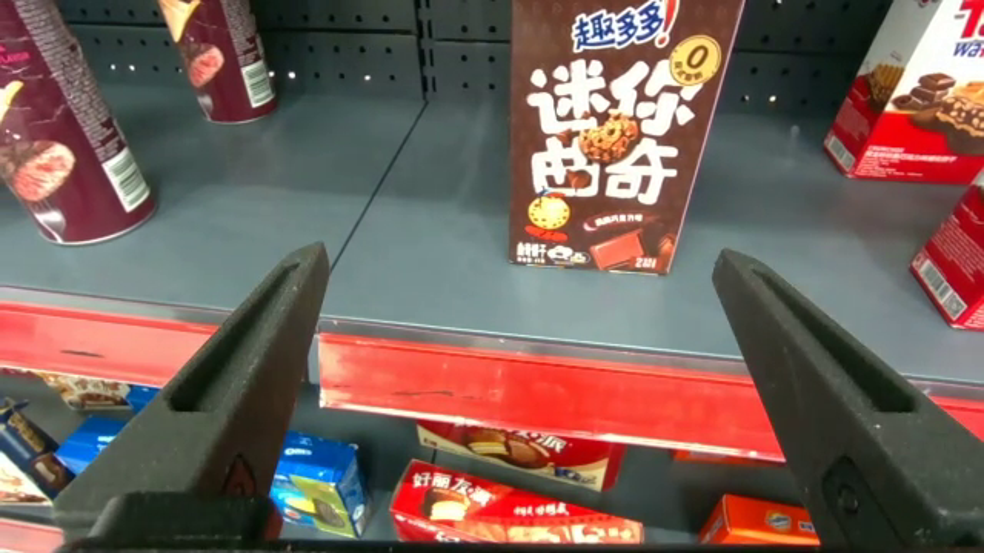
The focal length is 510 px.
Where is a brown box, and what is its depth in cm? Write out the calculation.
Pixel: (624, 131)
Edge pixels: (511, 131), (705, 137)
Apparent span = sqrt((705 - 511)**2 + (137 - 131)**2) = 194 px
Real span ~ 8.3 cm
Distance from the camera = focal length * real span / apparent span = 510 * 8.3 / 194 = 21.8 cm
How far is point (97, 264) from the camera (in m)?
0.287
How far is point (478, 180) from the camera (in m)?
0.345
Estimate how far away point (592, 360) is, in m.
0.235
